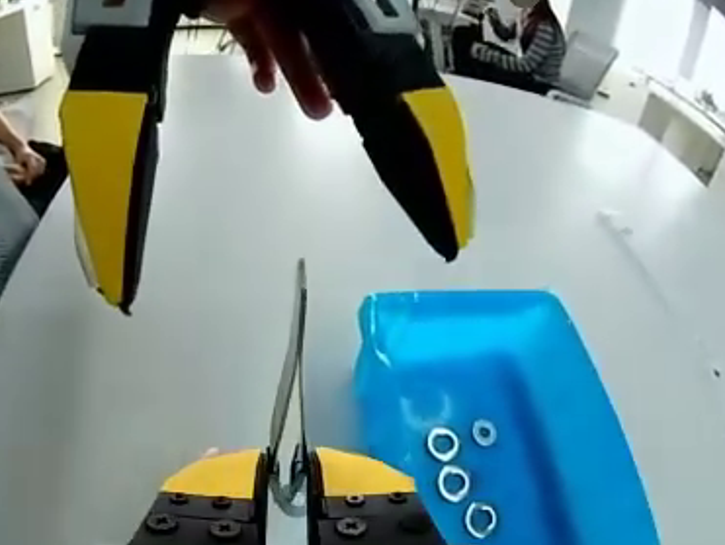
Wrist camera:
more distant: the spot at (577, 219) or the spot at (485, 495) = spot at (577, 219)
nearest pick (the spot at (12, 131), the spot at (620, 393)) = spot at (620, 393)
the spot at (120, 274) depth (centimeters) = 7.6
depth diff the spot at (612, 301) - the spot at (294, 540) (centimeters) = 16.7
